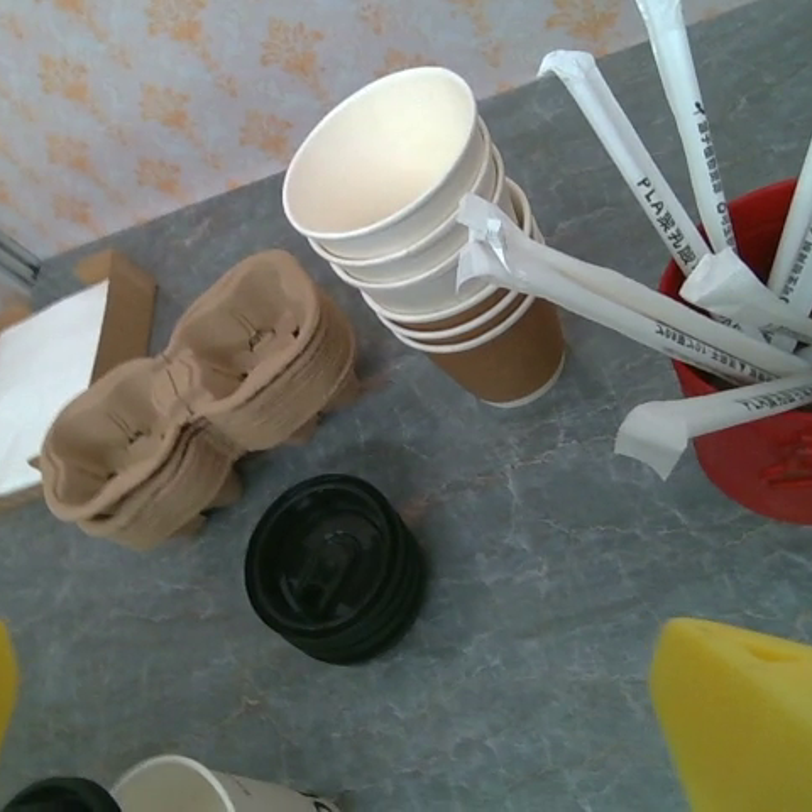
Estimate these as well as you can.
- Seen from the camera, does reaching the red cup from its right put the hand between the top round black plastic lid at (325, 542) and the red cup?
- No
- Were the top round black plastic lid swapped with the red cup, would the top round black plastic lid move toward the left side of the frame?
- No
- Leaving out the nearer of the red cup and the top round black plastic lid to the camera, is the top round black plastic lid the one left?
- Yes
